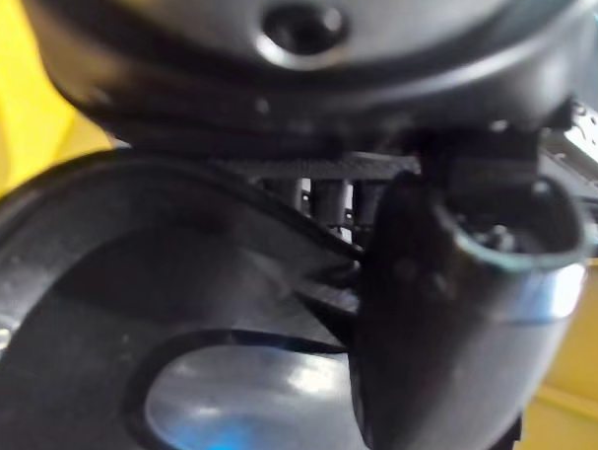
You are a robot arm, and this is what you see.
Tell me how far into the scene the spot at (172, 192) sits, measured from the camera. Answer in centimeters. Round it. about 6cm
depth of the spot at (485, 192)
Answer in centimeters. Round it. about 5cm
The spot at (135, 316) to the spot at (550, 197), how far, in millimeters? about 86mm
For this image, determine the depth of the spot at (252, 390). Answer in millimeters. about 77mm
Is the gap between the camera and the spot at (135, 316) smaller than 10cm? yes
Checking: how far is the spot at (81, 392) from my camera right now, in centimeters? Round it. about 7cm
